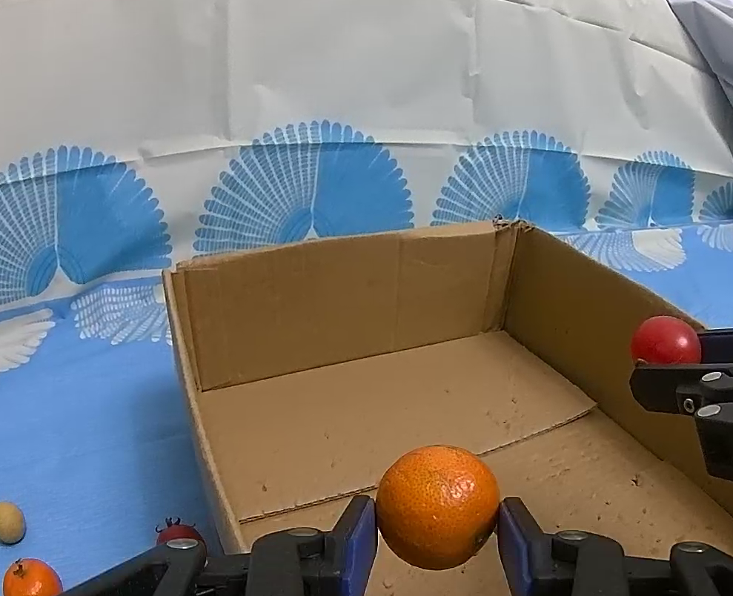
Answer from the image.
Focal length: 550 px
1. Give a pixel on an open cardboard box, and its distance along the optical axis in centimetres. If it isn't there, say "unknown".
(338, 319), 41 cm
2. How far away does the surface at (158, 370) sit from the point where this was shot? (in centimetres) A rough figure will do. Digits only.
47
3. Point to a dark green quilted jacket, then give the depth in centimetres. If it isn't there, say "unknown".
unknown
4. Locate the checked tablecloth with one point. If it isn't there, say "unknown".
unknown
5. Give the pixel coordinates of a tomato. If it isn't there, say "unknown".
(665, 341)
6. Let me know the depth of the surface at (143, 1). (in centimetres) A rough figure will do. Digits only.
52
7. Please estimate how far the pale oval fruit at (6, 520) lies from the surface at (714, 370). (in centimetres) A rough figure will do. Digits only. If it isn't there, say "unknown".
40
